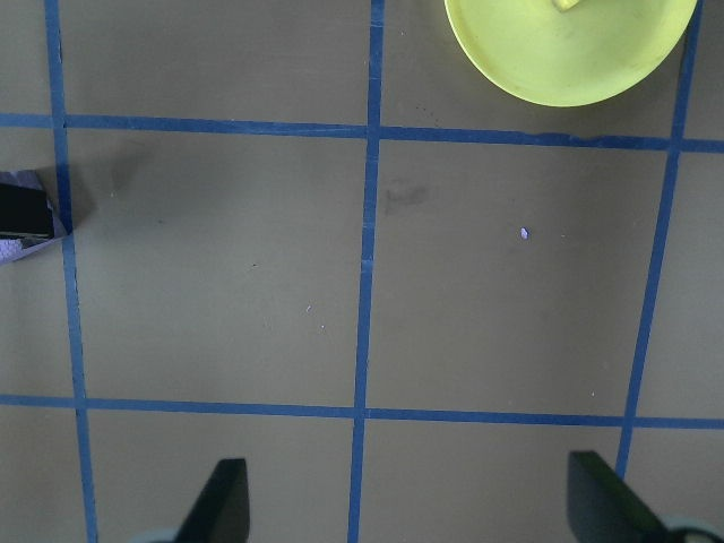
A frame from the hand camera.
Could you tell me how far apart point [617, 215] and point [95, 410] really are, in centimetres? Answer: 47.4 centimetres
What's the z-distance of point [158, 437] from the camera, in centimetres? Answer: 46.7 centimetres
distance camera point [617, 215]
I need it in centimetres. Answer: 42.2 centimetres
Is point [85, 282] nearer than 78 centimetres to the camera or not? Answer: yes
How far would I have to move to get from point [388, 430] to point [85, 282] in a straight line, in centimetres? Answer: 28.8 centimetres
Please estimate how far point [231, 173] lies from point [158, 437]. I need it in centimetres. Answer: 24.5 centimetres
